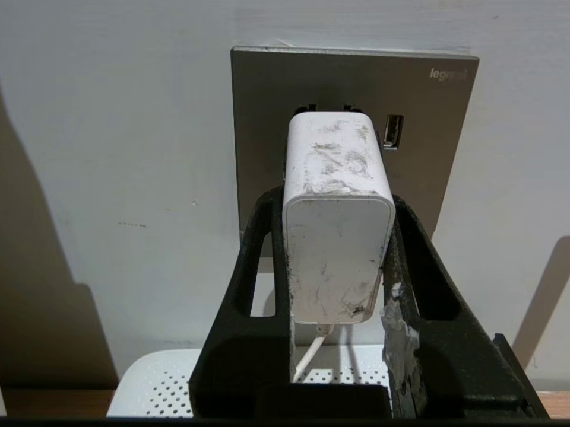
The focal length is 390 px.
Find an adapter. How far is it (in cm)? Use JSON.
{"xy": [335, 236], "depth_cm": 10.6}
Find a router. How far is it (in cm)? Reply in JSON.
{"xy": [155, 385], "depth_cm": 19.0}
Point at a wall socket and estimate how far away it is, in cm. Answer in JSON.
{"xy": [423, 160], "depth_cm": 15.6}
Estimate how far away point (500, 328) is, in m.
0.210
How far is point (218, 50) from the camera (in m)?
0.139
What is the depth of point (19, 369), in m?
0.220
